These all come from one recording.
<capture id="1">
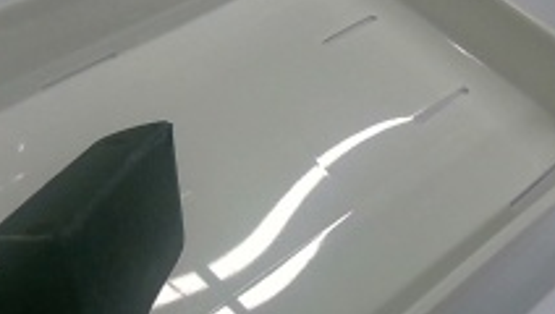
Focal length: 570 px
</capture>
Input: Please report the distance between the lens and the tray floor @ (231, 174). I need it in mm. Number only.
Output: 236
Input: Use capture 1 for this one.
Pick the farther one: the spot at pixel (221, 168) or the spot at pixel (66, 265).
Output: spot at pixel (221, 168)
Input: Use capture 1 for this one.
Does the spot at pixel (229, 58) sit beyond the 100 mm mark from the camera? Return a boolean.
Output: true
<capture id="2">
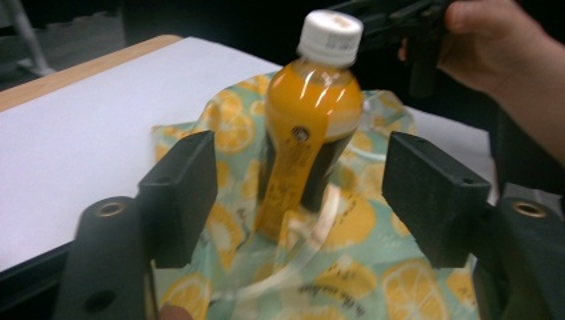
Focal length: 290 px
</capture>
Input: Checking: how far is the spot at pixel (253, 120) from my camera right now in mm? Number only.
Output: 243
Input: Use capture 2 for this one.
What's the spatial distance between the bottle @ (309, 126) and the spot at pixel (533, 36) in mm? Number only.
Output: 246
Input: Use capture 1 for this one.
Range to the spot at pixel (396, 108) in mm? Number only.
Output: 255
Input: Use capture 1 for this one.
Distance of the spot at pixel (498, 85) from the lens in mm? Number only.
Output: 263
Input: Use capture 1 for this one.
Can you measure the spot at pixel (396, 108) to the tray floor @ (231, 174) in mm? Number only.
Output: 81
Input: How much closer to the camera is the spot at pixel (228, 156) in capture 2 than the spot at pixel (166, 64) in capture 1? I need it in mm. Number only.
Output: 63
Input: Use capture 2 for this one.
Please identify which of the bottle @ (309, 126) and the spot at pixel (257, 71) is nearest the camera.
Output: bottle @ (309, 126)
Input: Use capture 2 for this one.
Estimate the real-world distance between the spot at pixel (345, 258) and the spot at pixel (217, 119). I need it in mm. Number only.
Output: 138
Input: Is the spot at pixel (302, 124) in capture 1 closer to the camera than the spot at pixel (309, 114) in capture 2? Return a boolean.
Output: false
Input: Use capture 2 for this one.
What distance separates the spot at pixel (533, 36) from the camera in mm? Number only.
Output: 254
